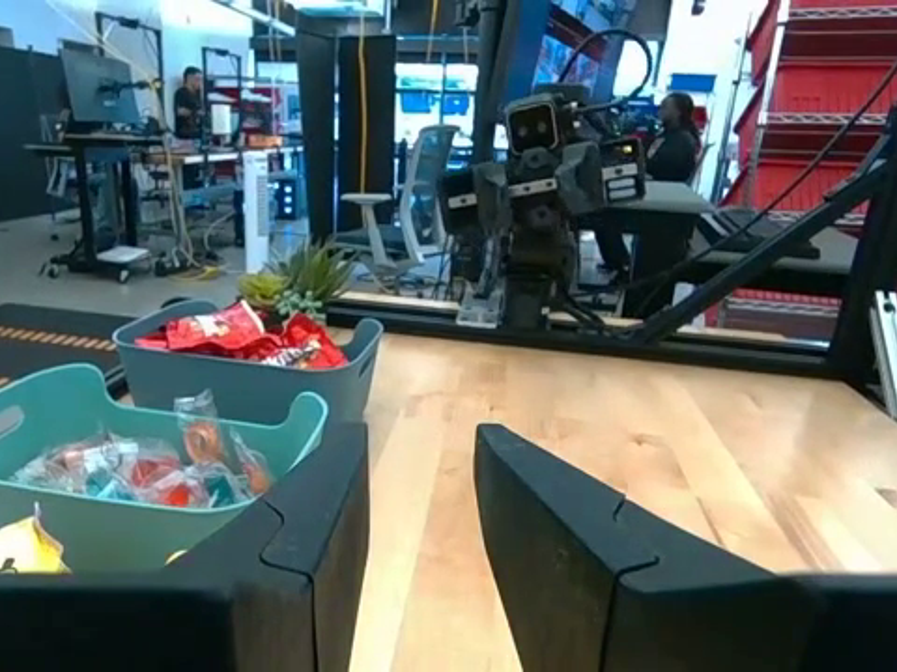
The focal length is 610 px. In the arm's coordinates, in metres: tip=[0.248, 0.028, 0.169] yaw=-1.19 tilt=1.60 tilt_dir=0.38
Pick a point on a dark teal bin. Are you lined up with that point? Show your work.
Dark teal bin: at (255, 389)
Going straight down, the gripper lands: below the picture
Offset right in the picture ~ -0.097 m
Offset up in the picture ~ 0.308 m
Picture right, in the arm's axes = (cos(yaw), sin(yaw)) = (cos(-1.19), sin(-1.19)) = (0.372, -0.928)
Picture up, in the arm's axes = (-sin(yaw), cos(yaw)) = (0.928, 0.372)
Move = offset right * picture right + offset up * picture up = -0.097 * (0.372, -0.928) + 0.308 * (0.928, 0.372) = (0.250, 0.205) m
Target = tip + move = (0.248, 0.028) + (0.250, 0.205) = (0.498, 0.233) m
Length of the move = sqrt(0.250**2 + 0.205**2) = 0.323 m
Lined up (within 0.02 m)? 0.323 >= 0.02, so no
